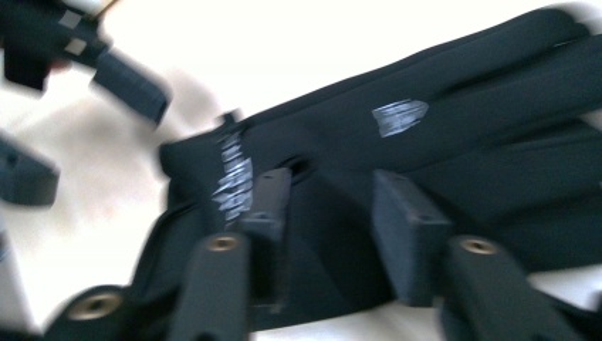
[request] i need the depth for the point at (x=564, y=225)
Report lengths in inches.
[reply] Depth: 3 inches.
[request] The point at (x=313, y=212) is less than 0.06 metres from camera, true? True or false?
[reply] false
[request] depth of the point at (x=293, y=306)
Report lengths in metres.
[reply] Depth: 0.10 metres.
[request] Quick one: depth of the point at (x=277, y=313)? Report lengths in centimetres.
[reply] The depth is 11 centimetres.
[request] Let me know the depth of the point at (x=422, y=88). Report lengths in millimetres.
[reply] Its depth is about 119 millimetres.
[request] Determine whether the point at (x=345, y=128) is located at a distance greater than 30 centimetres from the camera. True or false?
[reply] false
